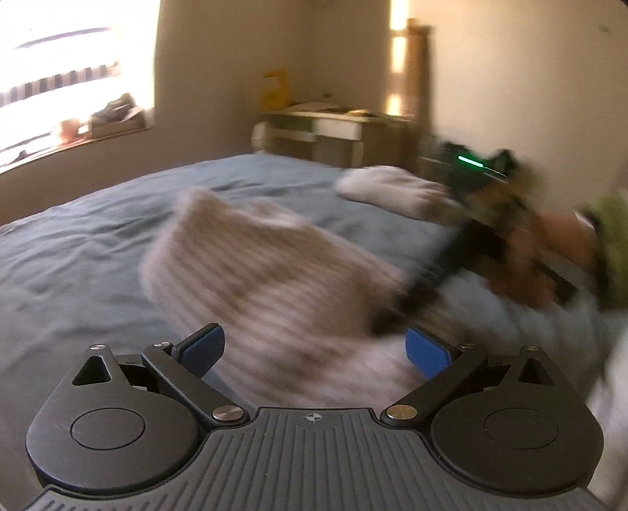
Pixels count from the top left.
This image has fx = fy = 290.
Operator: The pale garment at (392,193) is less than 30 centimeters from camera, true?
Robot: no
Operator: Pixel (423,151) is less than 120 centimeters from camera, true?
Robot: no
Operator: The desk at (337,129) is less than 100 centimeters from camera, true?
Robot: no
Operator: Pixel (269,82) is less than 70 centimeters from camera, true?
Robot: no
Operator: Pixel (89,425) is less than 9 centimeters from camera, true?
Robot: yes
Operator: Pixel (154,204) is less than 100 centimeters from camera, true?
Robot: yes
